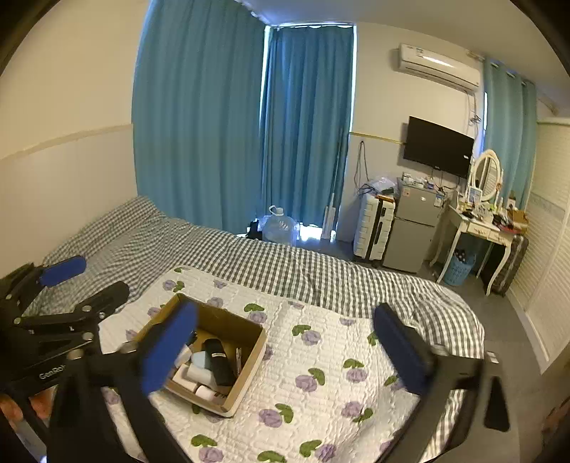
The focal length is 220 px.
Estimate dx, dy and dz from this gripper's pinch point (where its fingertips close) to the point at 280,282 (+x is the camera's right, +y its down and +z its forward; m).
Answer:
(-0.012, 0.087, 0.499)

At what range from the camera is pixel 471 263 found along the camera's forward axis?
157.9 cm

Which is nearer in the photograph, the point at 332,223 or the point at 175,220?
the point at 175,220

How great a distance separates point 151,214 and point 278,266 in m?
0.777

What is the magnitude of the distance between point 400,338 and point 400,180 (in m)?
2.093

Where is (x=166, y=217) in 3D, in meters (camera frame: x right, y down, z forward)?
(-0.592, -0.108, 0.983)

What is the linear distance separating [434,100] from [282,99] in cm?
160.8

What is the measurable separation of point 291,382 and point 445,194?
2156 millimetres

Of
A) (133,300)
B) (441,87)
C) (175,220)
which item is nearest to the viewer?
(133,300)

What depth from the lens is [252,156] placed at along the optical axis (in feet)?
7.038

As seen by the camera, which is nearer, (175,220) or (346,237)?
(175,220)

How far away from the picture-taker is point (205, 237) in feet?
2.669

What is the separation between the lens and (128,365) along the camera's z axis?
0.178 feet

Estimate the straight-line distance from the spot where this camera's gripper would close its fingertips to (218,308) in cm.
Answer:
34.1

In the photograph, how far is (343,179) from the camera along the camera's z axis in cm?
218.0

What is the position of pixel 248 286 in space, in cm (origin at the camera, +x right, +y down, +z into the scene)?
(-10.2, 13.5, 61.1)

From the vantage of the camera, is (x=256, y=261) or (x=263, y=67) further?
(x=263, y=67)

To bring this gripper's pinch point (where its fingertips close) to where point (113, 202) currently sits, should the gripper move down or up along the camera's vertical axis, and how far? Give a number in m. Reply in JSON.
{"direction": "up", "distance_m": 0.220}

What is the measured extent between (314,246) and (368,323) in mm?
1818

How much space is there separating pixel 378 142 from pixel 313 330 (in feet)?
6.546

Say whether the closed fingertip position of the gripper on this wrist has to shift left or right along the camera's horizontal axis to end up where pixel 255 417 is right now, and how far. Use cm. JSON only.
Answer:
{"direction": "left", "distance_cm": 5.6}

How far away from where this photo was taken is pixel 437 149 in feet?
5.242

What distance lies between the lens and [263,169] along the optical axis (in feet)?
7.894

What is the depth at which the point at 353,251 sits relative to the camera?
226.0cm

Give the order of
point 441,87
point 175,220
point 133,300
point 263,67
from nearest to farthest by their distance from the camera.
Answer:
point 133,300 < point 175,220 < point 441,87 < point 263,67

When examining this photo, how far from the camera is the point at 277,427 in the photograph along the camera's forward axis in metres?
0.301

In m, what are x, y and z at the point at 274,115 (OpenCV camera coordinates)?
(-0.113, -1.356, 2.138)
